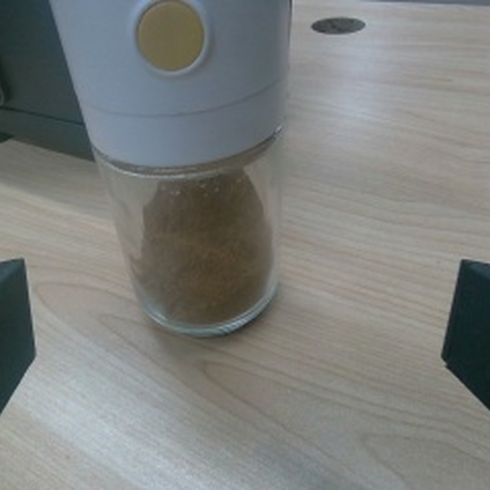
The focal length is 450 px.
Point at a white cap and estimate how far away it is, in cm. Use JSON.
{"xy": [178, 62], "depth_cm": 9.1}
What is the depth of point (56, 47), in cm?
21.7
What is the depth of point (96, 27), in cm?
9.0
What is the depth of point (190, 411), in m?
0.144
